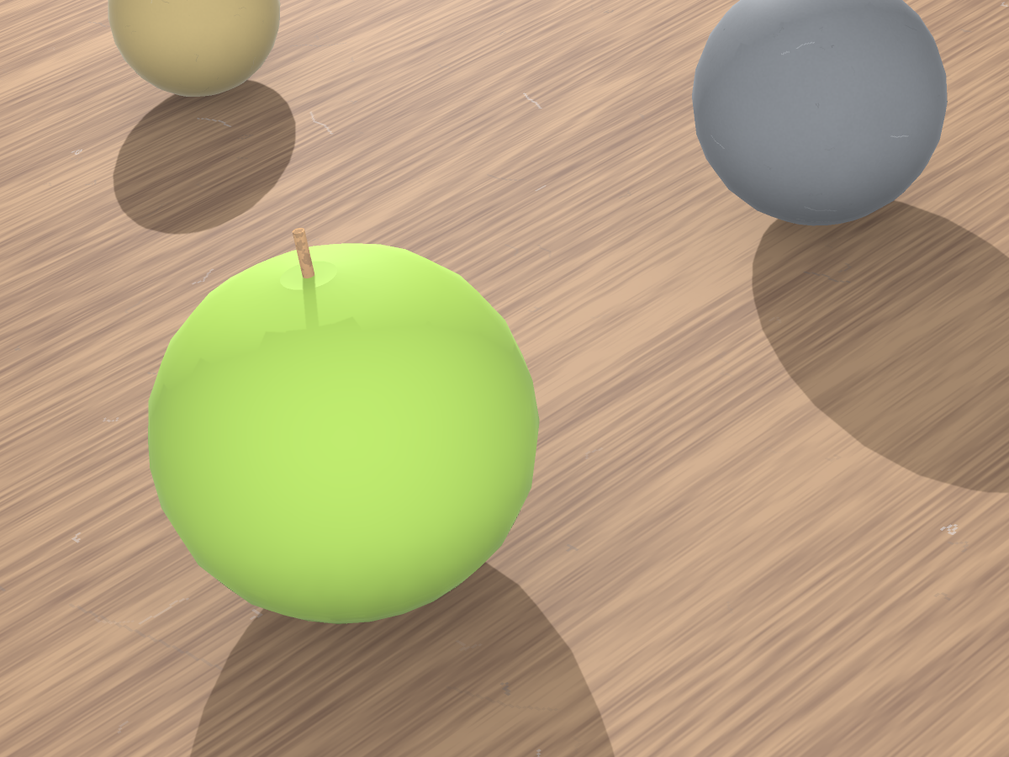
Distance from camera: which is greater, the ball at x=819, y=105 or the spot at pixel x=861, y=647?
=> The ball at x=819, y=105
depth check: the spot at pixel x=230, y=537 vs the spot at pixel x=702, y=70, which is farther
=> The spot at pixel x=702, y=70
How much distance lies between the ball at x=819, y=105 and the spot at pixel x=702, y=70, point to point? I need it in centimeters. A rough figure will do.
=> Around 4 cm
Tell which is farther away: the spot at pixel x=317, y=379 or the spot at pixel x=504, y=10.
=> The spot at pixel x=504, y=10
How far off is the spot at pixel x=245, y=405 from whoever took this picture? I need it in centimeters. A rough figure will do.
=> Around 41 cm
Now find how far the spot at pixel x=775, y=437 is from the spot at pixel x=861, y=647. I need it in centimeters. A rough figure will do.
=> Around 8 cm
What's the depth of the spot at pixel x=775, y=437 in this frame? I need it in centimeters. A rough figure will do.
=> Around 49 cm
